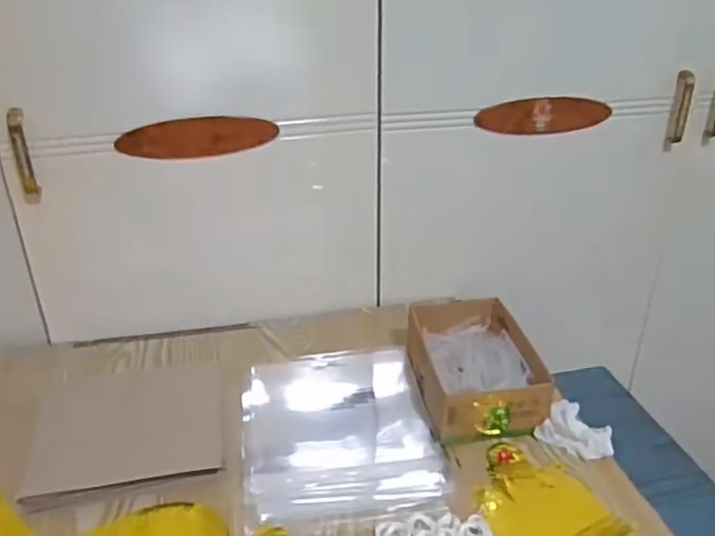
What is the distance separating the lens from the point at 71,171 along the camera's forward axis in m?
0.779

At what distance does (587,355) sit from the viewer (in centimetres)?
106.6

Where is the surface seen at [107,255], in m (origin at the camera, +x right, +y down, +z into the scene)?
(-0.325, -0.017, 0.837)

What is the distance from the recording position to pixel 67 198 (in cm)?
79.0

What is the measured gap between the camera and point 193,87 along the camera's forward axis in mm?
779

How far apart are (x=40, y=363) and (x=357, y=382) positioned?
409 millimetres

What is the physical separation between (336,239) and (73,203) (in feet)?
1.132

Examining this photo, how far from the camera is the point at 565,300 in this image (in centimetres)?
102.4

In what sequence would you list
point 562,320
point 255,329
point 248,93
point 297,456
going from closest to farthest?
point 297,456 → point 248,93 → point 255,329 → point 562,320

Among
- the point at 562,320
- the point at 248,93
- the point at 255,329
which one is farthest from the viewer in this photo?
the point at 562,320

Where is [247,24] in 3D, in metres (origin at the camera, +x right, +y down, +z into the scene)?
(-0.131, -0.291, 0.763)

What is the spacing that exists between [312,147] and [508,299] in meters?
0.390

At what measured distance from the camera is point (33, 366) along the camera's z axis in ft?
2.724

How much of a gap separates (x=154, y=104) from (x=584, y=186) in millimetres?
606

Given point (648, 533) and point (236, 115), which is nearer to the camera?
point (648, 533)

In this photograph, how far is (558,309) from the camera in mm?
1033

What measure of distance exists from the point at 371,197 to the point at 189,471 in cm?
43.4

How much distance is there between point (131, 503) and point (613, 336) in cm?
77.9

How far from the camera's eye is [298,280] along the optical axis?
0.919 meters

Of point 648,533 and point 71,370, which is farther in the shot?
point 71,370

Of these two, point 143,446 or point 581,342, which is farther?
point 581,342

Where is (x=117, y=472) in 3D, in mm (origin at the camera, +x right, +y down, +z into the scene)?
(-237, 202, 644)

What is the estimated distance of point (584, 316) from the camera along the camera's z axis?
1045 millimetres
